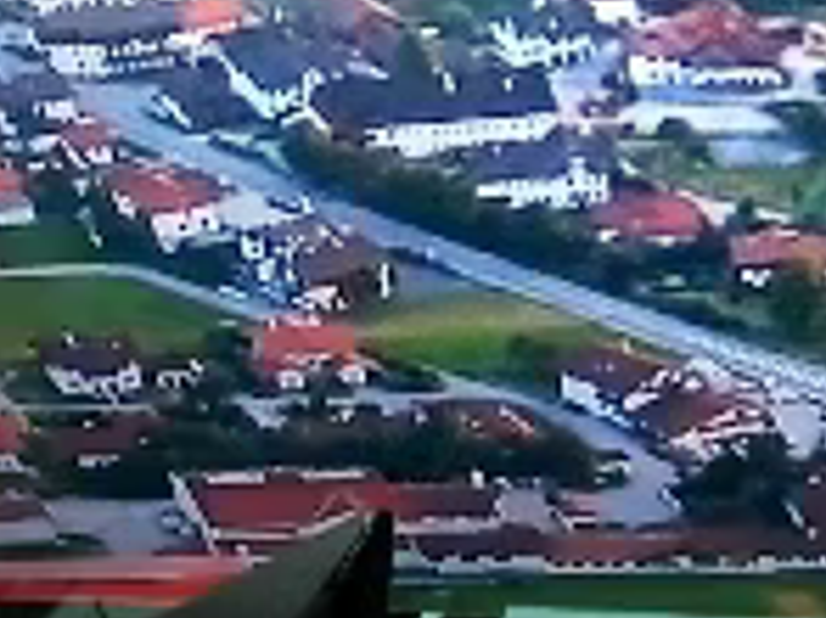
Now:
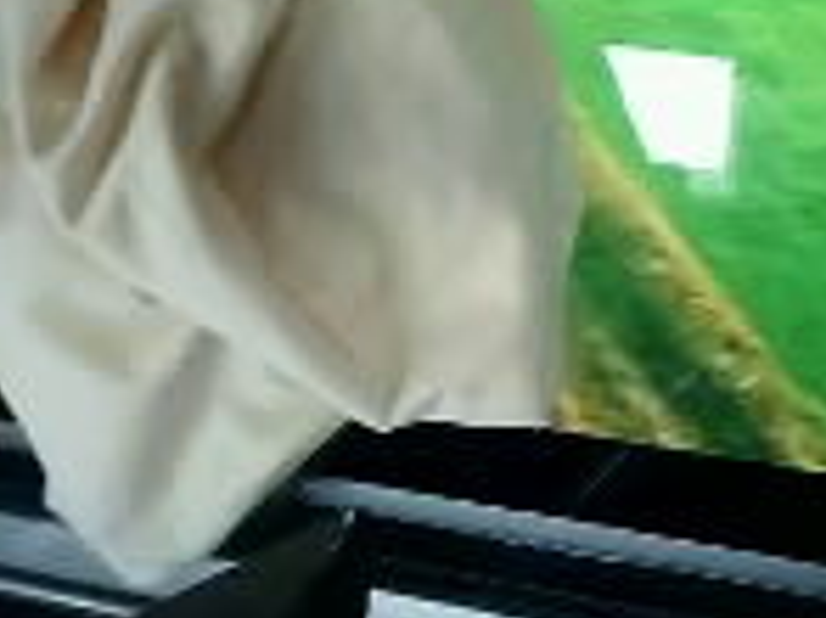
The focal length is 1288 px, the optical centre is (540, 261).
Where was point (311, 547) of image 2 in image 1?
on the gripper
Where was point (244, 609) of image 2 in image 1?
on the gripper
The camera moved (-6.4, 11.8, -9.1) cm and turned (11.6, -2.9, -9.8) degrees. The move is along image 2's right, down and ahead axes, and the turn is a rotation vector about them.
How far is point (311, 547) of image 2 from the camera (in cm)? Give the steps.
In image 1: it moves with the camera, so can't triangulate
Depth ~ 17.5 cm
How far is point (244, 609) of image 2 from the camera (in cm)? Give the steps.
In image 1: it moves with the camera, so can't triangulate
Depth ~ 15.2 cm
